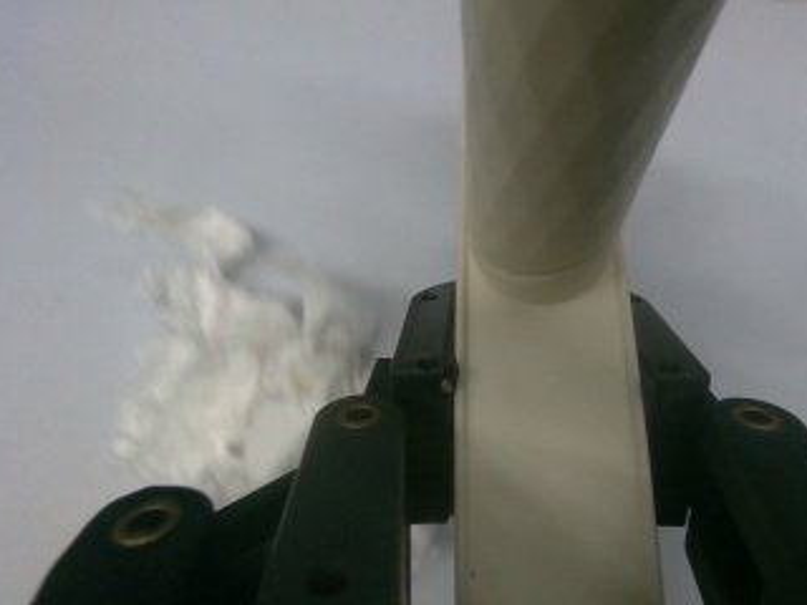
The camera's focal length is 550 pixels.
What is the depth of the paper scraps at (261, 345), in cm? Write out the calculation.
Physical size ≈ 8.7 cm
Endpoints: (140, 351), (372, 341)
Size in the image = √((372 − 140)² + (351 − 341)²) = 232 px
Distance = focal length × physical size / size in the image = 550 × 8.7 / 232 = 20.6 cm
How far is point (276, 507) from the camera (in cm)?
6.7
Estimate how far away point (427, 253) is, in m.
0.208
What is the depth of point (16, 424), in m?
0.193
